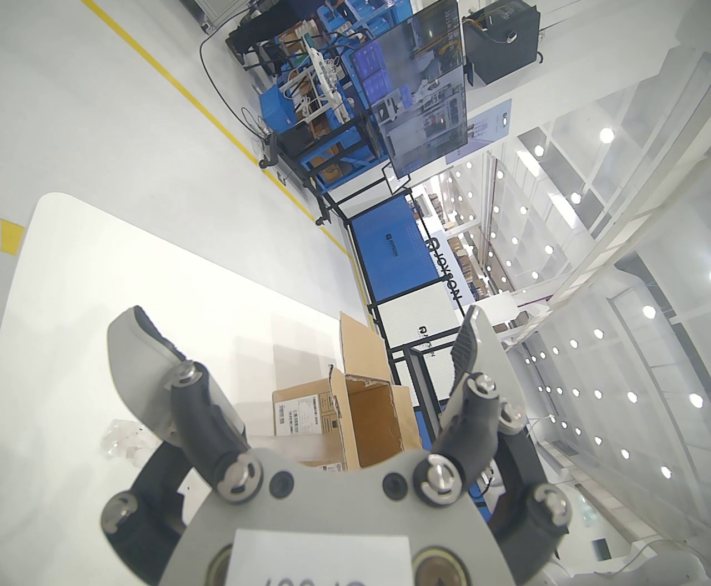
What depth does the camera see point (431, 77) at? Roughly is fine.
About 2.2 metres
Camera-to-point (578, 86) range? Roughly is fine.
About 2.9 metres
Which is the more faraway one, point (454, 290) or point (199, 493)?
Point (454, 290)
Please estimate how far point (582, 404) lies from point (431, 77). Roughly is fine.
About 7.4 metres
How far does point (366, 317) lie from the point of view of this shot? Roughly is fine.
About 3.5 metres
